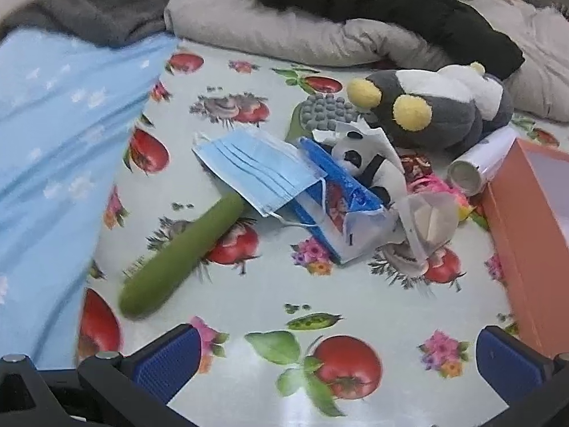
Measure the width of the green plush cucumber at (155, 282) from the image.
Answer: 0.037 m
How far from the green plush cucumber at (155, 282) is the blue mask at (266, 169)?
Answer: 0.198 m
Of the two, the blue mask at (266, 169) and the green plush cucumber at (155, 282), which one is farther back?
Answer: the blue mask
